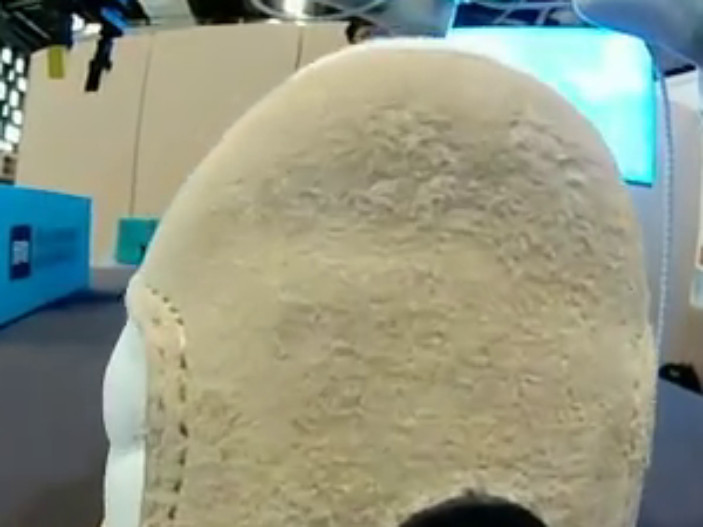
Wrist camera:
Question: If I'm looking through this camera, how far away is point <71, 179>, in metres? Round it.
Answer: 2.32

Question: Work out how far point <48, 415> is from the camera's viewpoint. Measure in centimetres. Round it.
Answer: 23

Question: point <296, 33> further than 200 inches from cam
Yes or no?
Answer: no

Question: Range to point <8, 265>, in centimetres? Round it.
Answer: 41

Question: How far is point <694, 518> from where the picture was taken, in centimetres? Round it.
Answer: 16

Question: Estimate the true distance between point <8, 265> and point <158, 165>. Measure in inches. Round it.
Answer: 81

